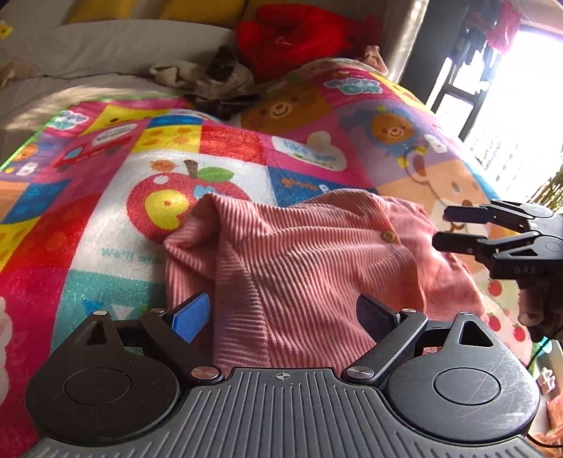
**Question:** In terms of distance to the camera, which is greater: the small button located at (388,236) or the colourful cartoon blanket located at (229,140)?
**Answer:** the colourful cartoon blanket

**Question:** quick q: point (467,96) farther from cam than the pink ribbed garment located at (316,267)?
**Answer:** yes

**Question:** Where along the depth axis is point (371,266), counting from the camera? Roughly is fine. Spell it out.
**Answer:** nineteen centimetres

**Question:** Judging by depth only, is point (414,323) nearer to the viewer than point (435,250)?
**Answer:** yes

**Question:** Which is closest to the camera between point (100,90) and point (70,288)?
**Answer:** point (70,288)

